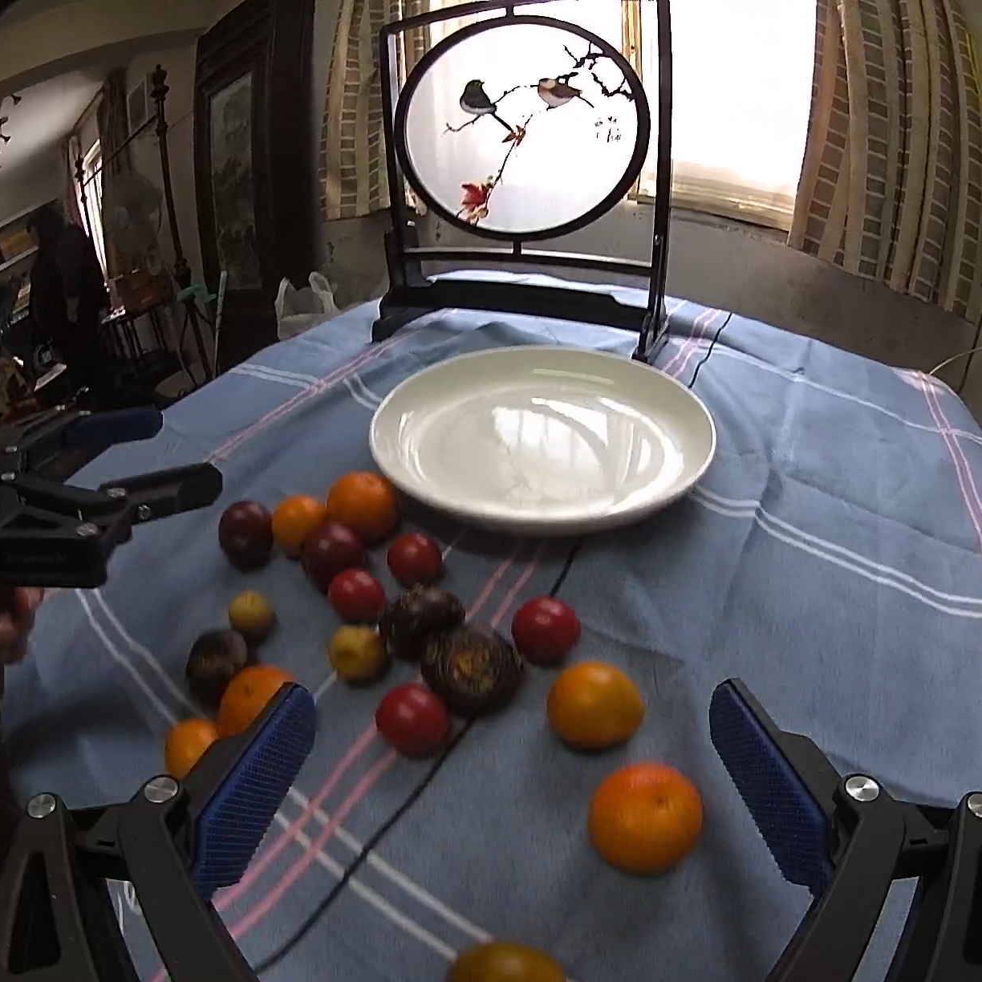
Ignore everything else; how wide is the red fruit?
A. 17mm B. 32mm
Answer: B
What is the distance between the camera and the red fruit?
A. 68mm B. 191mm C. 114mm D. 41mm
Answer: B
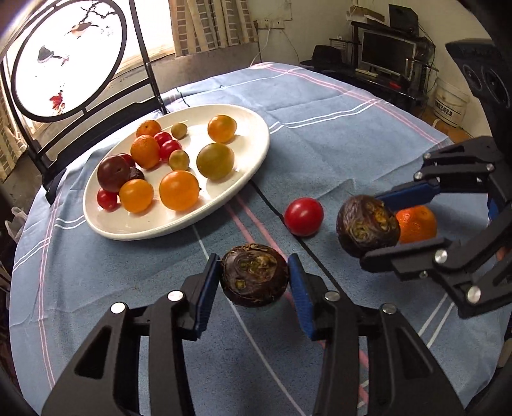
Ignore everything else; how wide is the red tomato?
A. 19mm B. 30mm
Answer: B
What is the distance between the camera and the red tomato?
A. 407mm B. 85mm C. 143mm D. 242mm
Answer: C
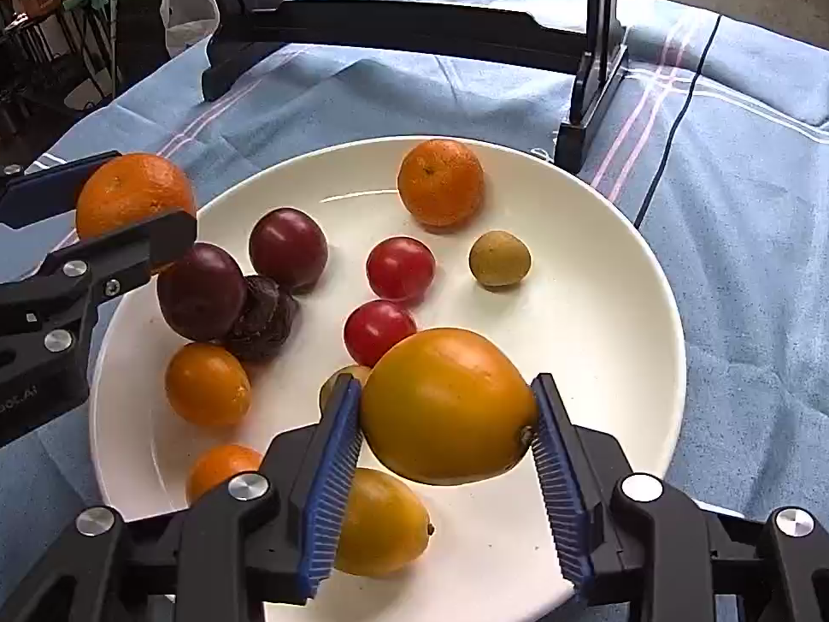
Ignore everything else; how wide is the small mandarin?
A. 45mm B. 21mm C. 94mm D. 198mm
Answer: A
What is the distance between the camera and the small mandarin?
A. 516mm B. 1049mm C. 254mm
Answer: C
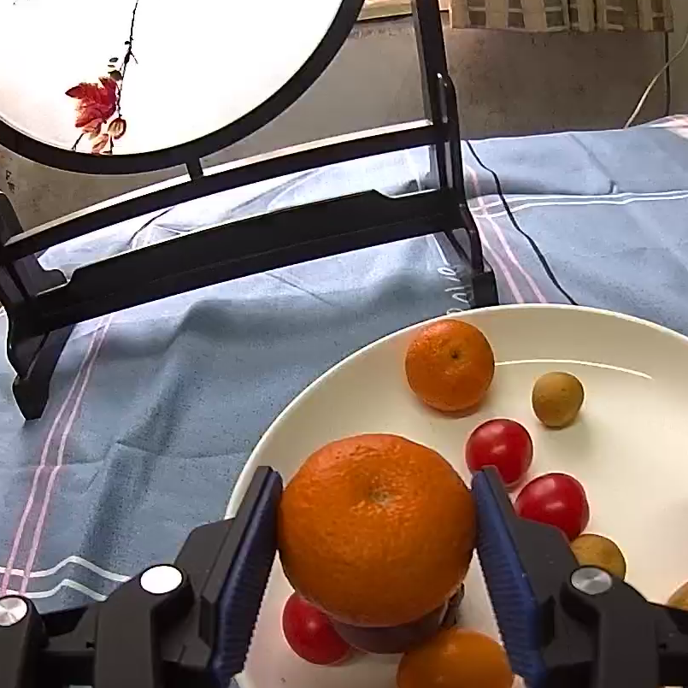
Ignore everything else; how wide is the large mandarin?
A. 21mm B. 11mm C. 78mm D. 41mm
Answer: D
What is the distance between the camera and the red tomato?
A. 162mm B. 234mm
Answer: A
